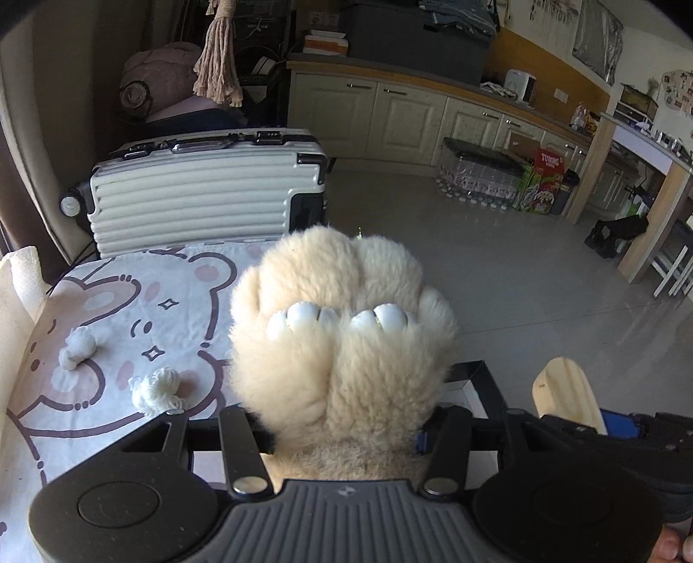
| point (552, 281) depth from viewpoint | 103.1 cm. |
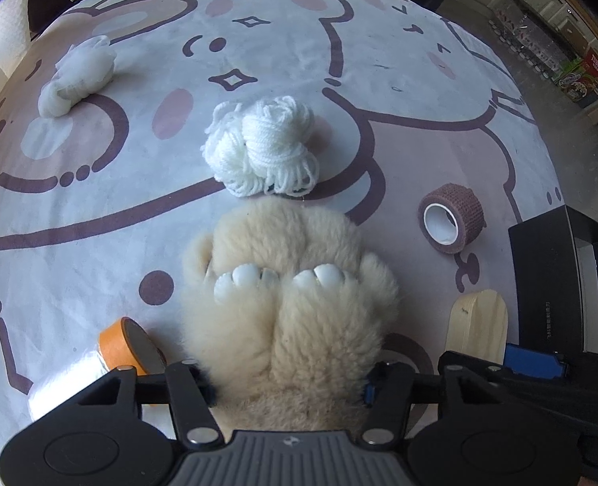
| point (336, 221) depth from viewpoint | 13.5 cm. |
